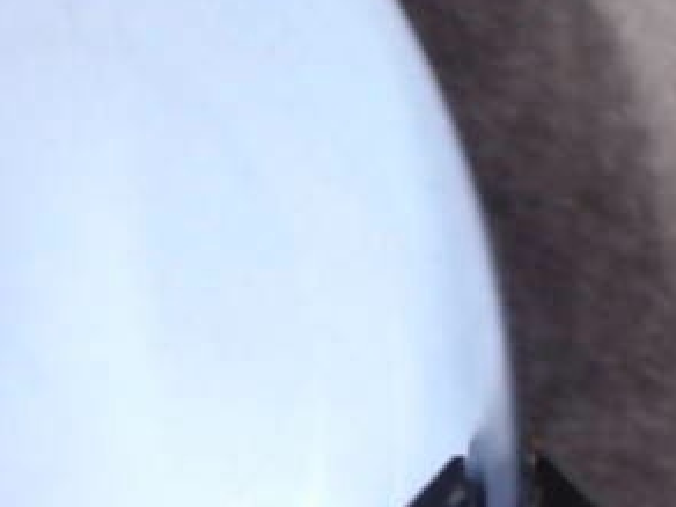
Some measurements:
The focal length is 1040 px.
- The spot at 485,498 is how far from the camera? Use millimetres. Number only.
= 120
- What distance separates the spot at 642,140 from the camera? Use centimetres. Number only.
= 13
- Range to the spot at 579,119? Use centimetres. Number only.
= 13
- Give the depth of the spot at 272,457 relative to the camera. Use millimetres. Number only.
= 157
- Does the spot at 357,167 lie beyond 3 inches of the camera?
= Yes
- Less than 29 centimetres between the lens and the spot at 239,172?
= Yes
